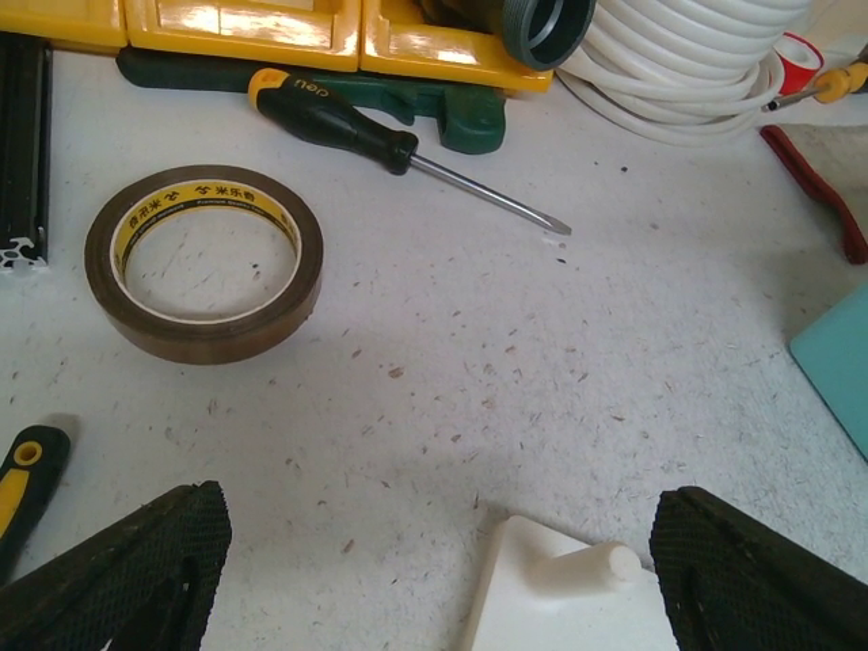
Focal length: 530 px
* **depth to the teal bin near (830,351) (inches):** 10.9
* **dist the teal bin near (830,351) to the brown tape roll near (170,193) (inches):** 13.5
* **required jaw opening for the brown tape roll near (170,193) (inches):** 3.8
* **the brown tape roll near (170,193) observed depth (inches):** 9.7
